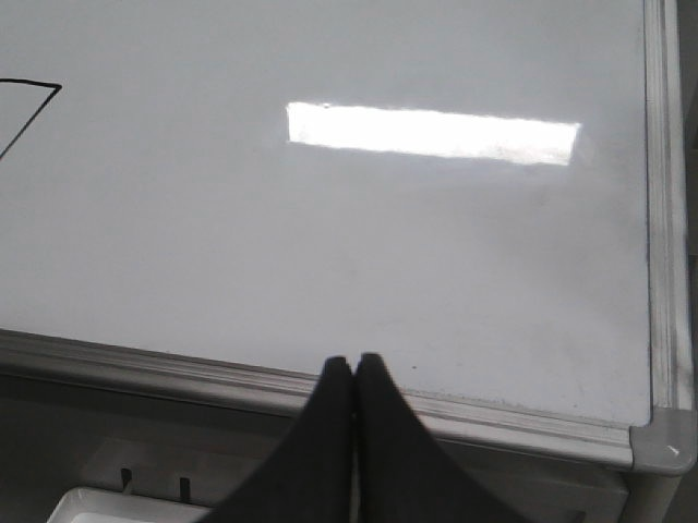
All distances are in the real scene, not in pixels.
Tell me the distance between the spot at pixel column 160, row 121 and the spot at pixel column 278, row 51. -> 82 mm
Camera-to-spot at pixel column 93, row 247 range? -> 294 mm
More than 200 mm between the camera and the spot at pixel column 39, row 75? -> yes
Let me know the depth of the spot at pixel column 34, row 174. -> 307 mm
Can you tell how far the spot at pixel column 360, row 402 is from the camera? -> 92 mm
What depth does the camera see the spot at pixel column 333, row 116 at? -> 315 mm
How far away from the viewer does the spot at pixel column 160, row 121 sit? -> 315 mm
